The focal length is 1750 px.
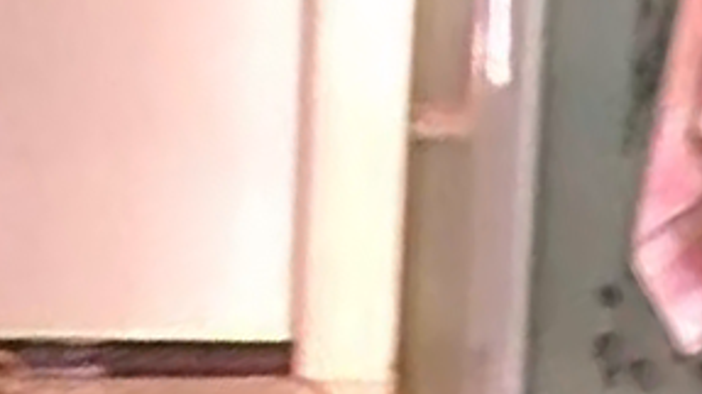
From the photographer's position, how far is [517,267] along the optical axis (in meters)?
1.989

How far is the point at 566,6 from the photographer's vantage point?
1967 mm

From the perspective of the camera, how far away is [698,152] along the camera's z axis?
5.023ft

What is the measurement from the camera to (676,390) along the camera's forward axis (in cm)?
168.5

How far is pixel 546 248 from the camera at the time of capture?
1.994 meters

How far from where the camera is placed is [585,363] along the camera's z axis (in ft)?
6.516

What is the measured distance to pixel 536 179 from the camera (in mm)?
1975

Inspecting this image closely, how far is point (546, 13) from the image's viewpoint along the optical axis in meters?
1.950
